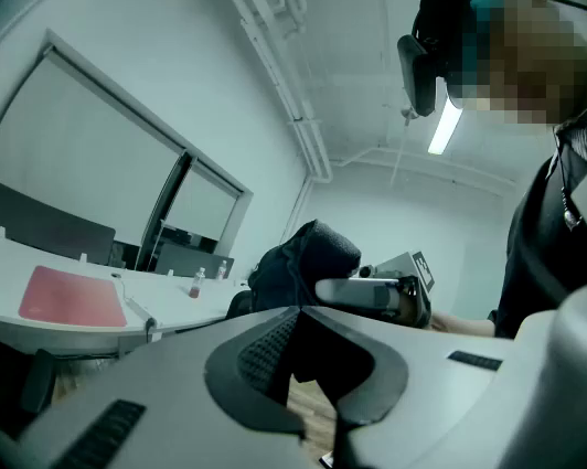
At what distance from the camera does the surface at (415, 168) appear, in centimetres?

235.9

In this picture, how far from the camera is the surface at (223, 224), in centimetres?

177.4

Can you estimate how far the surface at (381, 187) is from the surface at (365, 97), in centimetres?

144.9

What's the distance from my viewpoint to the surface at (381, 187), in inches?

102.2

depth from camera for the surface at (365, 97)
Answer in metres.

1.726

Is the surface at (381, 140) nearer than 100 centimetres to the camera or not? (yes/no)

no

